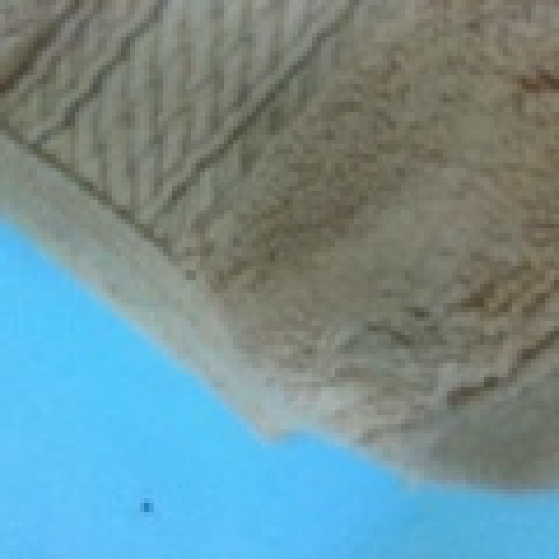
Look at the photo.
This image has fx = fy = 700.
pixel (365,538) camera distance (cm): 15.1
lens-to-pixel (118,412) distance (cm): 13.6
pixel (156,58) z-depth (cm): 9.2
